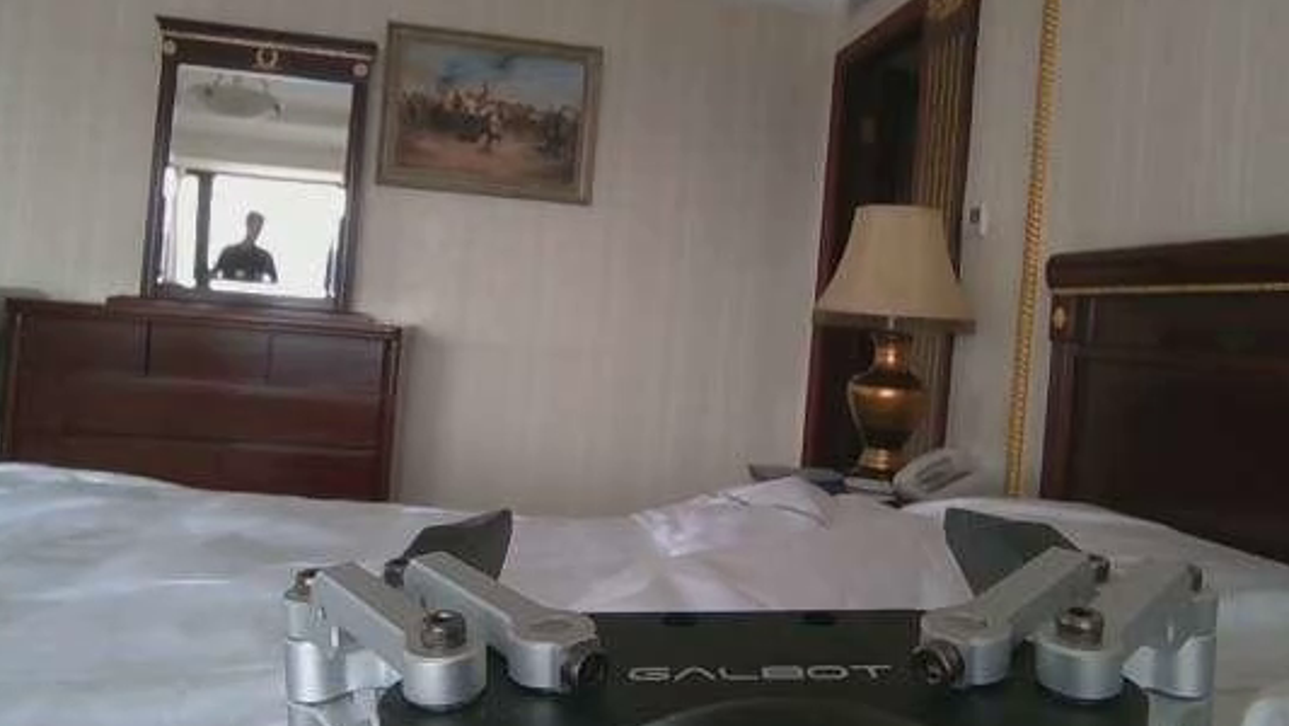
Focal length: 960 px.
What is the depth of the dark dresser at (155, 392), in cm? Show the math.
Real size ≈ 114.1 cm
Edges: (7, 381), (395, 411)
Size in pixels = √((395 - 7)² + (411 - 381)²) = 389 px
Distance from the camera = focal length · real size / size in pixels = 960 · 114.1 / 389 = 281.6 cm
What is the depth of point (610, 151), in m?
3.702
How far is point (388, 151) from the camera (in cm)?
352.5
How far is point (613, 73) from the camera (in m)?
3.702
